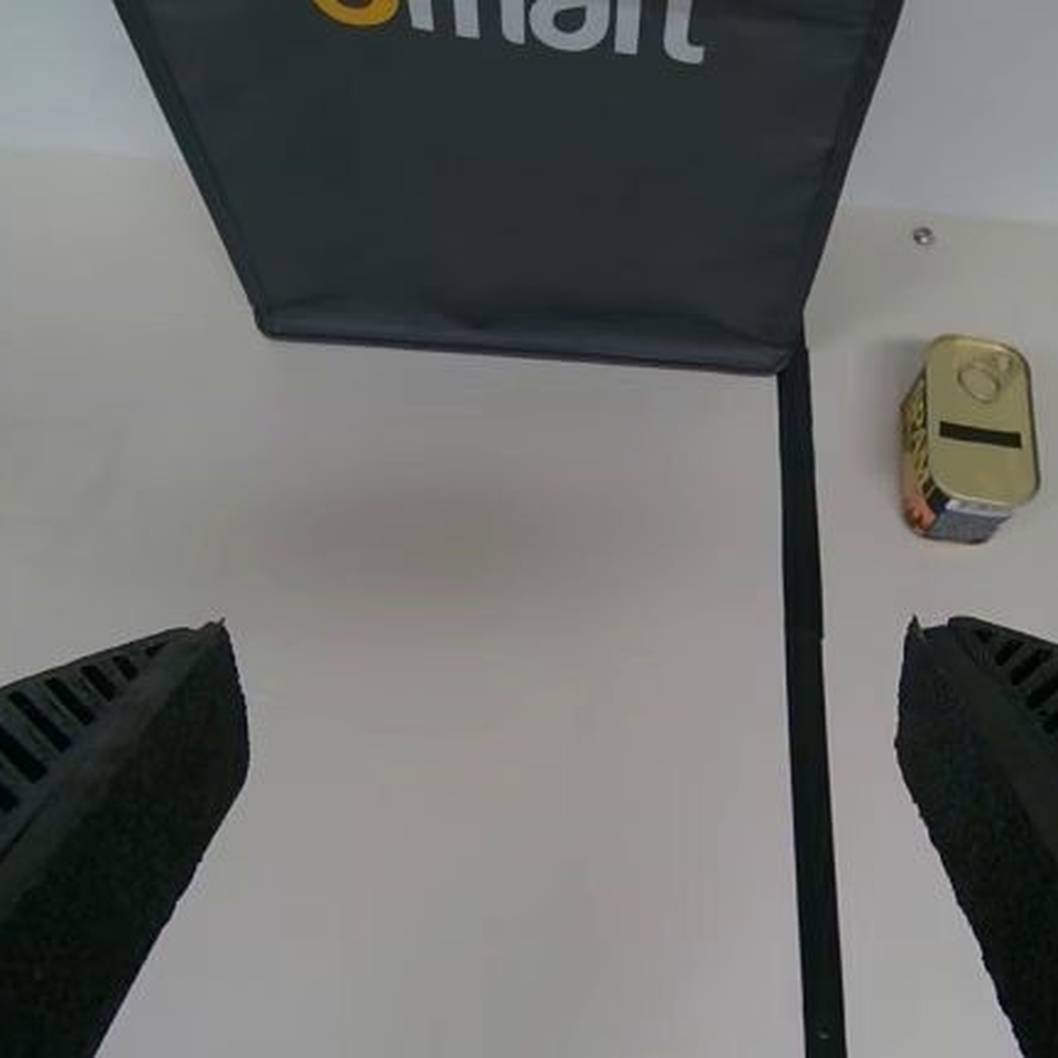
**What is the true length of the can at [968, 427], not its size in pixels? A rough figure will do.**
Judging from the image, the can at [968, 427] is about 11 centimeters long.

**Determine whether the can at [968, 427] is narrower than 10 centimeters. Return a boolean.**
True

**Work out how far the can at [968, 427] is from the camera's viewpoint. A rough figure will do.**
The distance between the lens and the can at [968, 427] is 48 centimeters.

